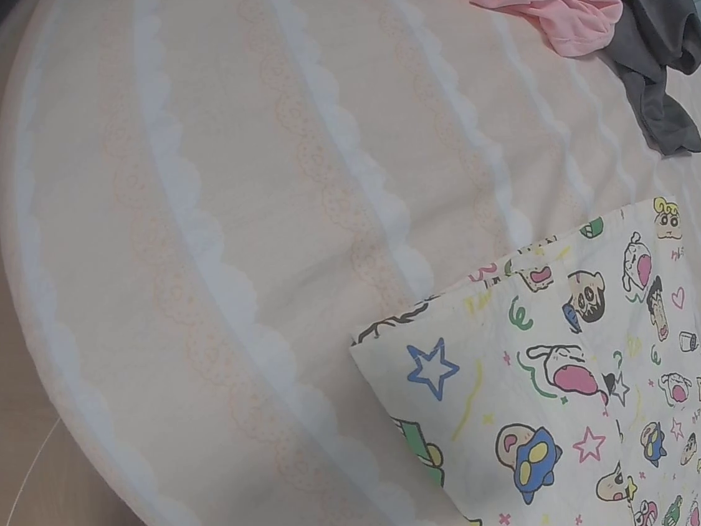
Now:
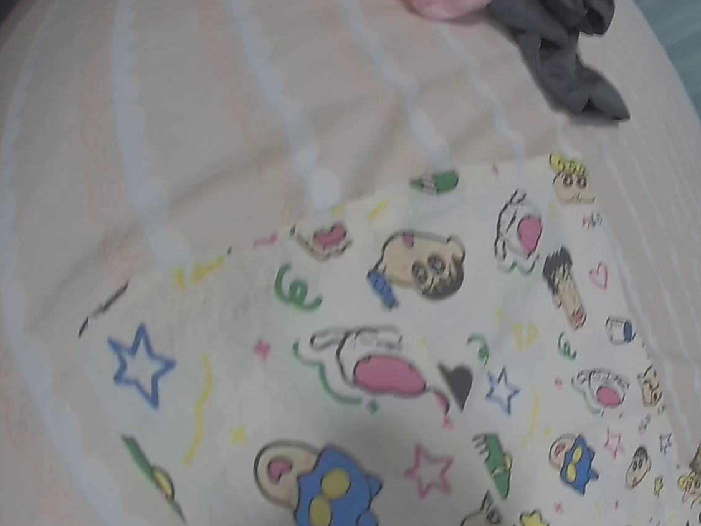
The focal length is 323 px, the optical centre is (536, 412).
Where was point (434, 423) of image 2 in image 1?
[598, 413]
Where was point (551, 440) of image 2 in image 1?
[644, 425]
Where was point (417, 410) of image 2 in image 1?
[589, 403]
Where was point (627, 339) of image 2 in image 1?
[692, 349]
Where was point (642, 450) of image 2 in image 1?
[693, 436]
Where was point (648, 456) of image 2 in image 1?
[695, 441]
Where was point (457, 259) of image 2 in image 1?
[600, 289]
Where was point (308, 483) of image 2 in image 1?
[522, 452]
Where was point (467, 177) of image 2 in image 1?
[607, 223]
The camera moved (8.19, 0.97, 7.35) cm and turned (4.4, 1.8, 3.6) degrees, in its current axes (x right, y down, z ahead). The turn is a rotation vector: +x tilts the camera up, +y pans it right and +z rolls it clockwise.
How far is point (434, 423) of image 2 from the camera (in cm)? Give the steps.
Same point in image 1: (598, 413)
Lens distortion: small
Corrected for the turn = (598, 413) rotated by (-4.4, -1.8, -3.6) degrees = (588, 434)
Shift in x = 588 − 434 = 154 px
Pixels from centre = 588 − 536 = 52 px
Depth = (focal length × move right − pixels from centre × move ahead) ÷ shift = (323 × 8.19 − 52 × 7.35) ÷ 154 = (2645.37 − 382.2) ÷ 154 = 2263.17 ÷ 154 = 14.7 cm
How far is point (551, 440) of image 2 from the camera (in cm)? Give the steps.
Same point in image 1: (644, 425)
Lens distortion: small
Corrected for the turn = (644, 425) rotated by (-4.4, -1.8, -3.6) degrees = (635, 443)
Shift in x = 635 − 551 = 84 px
Pixels from centre = 635 − 536 = 99 px
Depth = (focal length × move right − pixels from centre × move ahead) ÷ shift = (323 × 8.19 − 99 × 7.35) ÷ 84 = (2645.37 − 727.65) ÷ 84 = 1917.72 ÷ 84 = 22.8 cm
